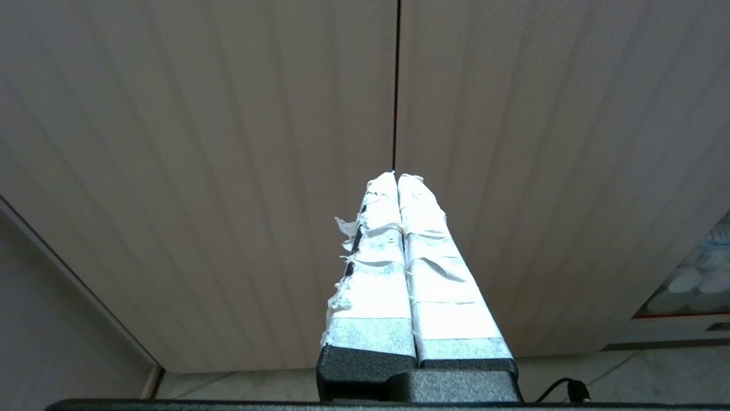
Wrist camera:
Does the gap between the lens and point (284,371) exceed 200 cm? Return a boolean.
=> false
